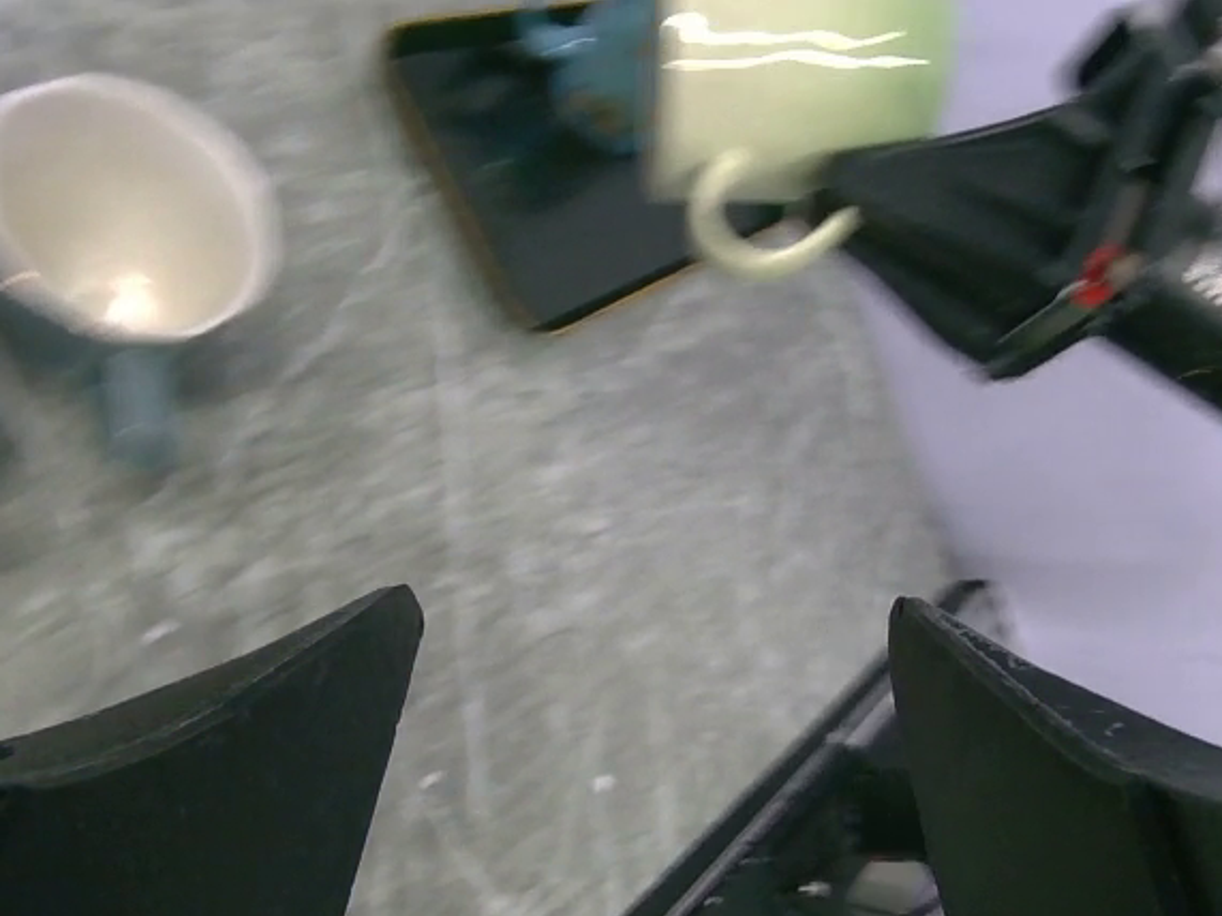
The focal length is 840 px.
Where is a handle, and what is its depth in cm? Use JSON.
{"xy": [135, 375], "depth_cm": 26.5}
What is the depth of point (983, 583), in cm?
82.7
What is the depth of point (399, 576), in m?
0.42
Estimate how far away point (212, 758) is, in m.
0.09
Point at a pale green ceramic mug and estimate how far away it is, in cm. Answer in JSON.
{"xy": [777, 82], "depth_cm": 24.9}
